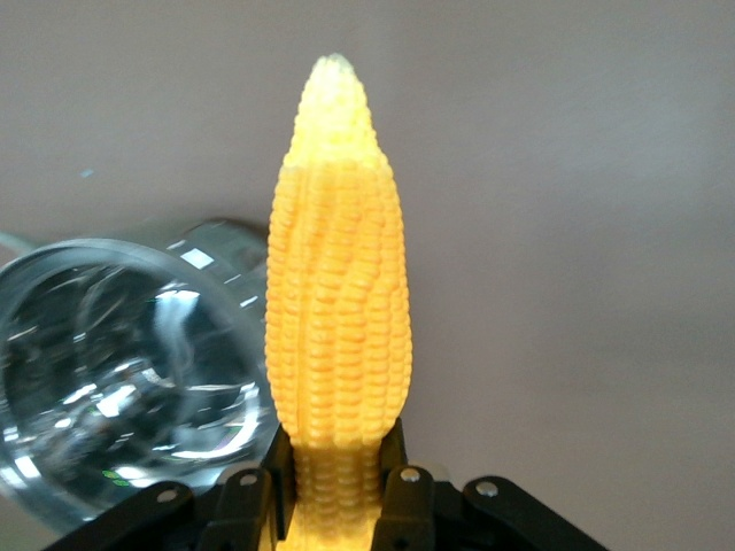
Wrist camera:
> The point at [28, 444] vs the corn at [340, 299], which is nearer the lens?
Measured from the camera, the closer of the point at [28, 444] and the corn at [340, 299] is the corn at [340, 299].
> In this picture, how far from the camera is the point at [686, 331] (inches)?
The distance from the camera to the point at [686, 331] comes out to 14.5 inches.
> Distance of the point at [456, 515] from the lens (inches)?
The estimated depth of the point at [456, 515] from the camera is 4.2 inches.
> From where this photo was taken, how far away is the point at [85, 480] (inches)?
In camera coordinates, the point at [85, 480] has a depth of 13.6 inches.
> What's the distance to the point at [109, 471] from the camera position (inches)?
The camera sees the point at [109, 471] at a depth of 13.8 inches.
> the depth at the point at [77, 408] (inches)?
The image puts the point at [77, 408] at a depth of 13.9 inches.
